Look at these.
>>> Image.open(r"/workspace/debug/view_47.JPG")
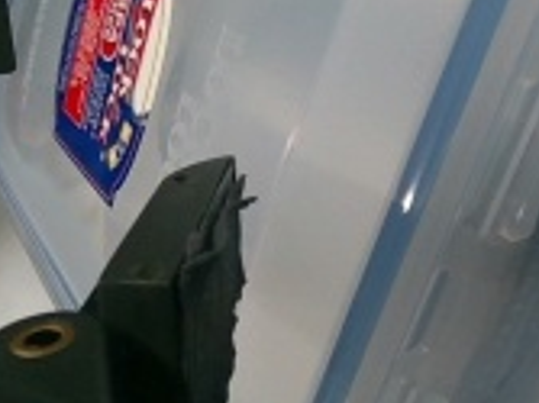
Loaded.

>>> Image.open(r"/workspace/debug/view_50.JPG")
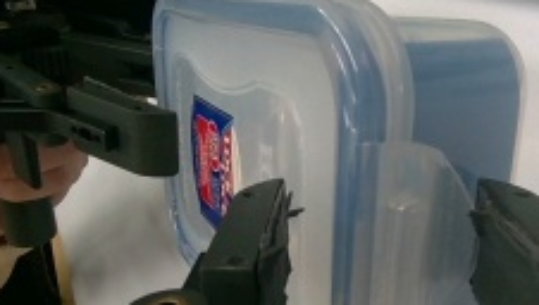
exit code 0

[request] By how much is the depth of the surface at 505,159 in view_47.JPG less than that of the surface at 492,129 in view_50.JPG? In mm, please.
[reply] 35 millimeters
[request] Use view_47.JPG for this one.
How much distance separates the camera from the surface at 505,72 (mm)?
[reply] 71 millimeters
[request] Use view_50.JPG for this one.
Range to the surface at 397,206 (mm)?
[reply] 90 millimeters
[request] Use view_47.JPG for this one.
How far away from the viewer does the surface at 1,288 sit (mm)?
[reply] 337 millimeters
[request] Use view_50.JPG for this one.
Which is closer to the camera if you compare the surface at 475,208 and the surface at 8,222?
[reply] the surface at 475,208
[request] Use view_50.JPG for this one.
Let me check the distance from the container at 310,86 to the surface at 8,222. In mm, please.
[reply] 232 millimeters
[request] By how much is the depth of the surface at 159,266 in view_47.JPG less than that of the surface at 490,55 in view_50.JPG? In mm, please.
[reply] 31 millimeters
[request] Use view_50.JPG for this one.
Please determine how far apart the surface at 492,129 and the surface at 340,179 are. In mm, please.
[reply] 46 millimeters
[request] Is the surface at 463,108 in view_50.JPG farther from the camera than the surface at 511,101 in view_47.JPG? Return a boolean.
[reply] true
